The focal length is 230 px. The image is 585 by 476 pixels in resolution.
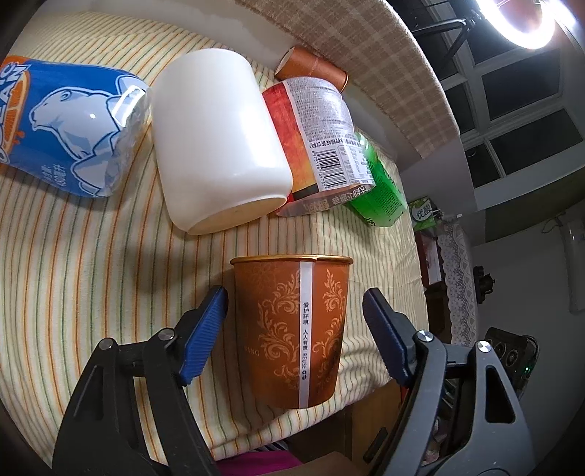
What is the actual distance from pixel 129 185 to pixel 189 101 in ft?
0.213

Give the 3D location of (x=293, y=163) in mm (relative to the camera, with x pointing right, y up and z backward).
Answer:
(0, 44, -140)

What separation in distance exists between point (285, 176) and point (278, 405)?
123 mm

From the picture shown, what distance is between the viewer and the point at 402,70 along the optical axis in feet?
0.841

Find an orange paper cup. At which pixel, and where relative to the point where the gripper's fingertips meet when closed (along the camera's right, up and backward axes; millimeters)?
[293,326], offset (0, -8, 34)

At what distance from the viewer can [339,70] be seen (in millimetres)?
249

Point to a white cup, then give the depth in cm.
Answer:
[216,143], 8.9 cm

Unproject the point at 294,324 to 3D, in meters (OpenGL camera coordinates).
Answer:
(0.000, -0.042, -0.097)

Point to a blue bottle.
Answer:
[66, 125]

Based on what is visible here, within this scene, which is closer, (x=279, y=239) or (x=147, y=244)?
(x=147, y=244)

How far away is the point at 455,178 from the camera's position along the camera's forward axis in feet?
1.938

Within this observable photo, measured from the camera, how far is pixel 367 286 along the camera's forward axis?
0.250 metres

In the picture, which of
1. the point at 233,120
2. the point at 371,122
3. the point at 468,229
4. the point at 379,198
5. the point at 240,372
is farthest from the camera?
the point at 468,229

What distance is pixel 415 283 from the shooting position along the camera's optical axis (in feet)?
1.192

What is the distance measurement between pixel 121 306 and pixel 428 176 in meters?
0.742

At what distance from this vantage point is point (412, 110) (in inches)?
13.38

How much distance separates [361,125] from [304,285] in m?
0.392

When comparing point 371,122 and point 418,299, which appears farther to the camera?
point 371,122

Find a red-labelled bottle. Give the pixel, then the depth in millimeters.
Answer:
(322, 139), 138 millimeters

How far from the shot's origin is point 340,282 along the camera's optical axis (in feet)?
0.359

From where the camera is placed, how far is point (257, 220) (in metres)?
0.172
